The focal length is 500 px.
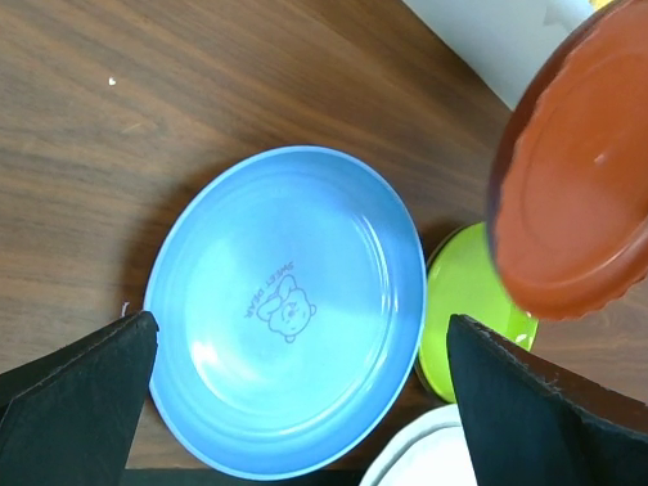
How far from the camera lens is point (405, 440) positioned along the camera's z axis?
0.34 metres

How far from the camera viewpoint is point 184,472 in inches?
11.50

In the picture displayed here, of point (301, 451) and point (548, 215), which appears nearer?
point (548, 215)

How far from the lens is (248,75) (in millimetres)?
294

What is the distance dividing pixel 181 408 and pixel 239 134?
15.7cm

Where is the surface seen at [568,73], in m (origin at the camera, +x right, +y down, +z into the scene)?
(0.105, -0.073, 0.213)

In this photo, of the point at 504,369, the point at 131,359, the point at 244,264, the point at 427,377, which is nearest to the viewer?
the point at 504,369

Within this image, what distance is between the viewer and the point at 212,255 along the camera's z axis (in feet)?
0.92

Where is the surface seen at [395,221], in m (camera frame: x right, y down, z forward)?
(0.048, -0.014, 0.340)

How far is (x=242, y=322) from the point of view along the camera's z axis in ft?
0.98

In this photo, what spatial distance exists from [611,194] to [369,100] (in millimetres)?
165

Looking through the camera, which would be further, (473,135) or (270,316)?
(473,135)

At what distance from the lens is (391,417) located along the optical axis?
1.267 feet

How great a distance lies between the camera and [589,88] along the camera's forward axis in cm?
22.5

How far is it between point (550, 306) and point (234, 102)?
21.0cm

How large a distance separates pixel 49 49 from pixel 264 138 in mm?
119

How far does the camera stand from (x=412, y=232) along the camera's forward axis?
340 millimetres

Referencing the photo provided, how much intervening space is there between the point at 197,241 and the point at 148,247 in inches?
1.02

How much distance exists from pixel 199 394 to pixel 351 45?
241 millimetres

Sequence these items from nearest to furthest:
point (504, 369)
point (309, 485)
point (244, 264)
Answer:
point (504, 369), point (244, 264), point (309, 485)

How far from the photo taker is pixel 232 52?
28.7 cm

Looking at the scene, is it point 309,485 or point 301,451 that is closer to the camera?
point 301,451

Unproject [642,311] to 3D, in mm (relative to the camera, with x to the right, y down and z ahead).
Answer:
(417, 90, 647)
